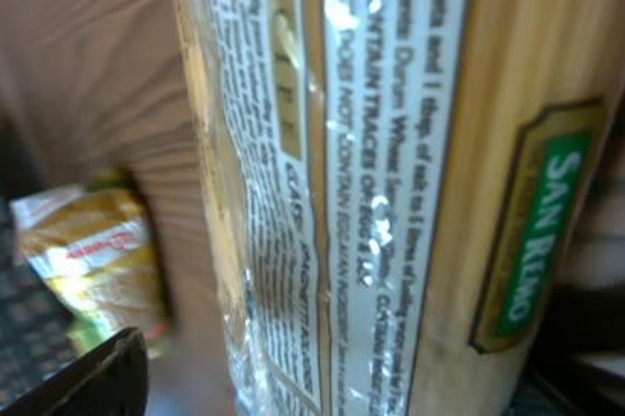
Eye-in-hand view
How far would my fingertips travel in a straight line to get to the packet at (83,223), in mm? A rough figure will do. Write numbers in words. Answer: One hundred sixty-seven millimetres.
